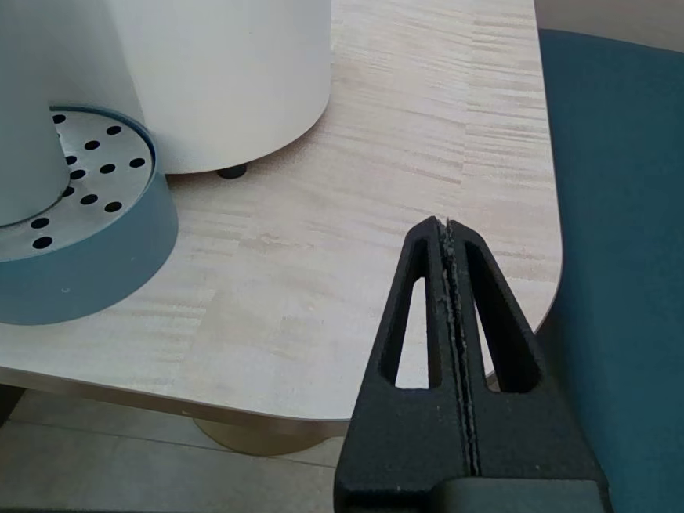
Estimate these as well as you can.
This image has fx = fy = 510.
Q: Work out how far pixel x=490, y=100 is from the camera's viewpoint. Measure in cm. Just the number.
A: 41.6
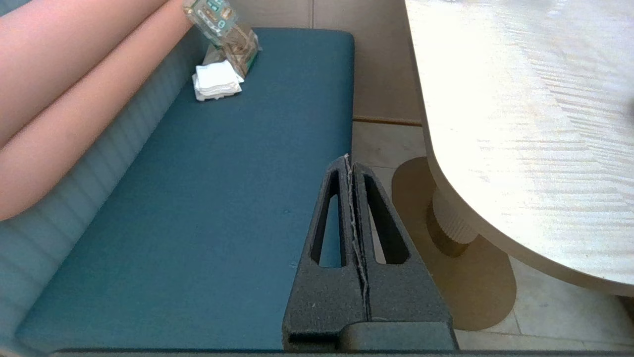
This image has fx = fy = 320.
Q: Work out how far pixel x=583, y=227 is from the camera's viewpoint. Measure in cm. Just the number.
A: 30.7
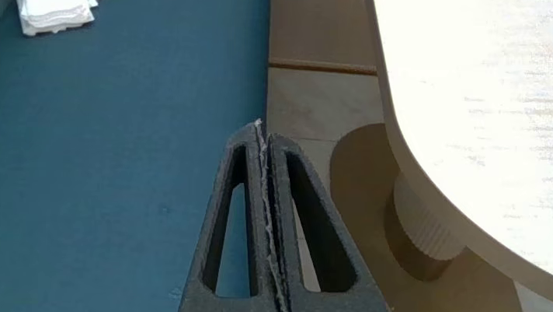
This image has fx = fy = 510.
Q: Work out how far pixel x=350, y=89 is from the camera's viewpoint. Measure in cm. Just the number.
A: 166.4
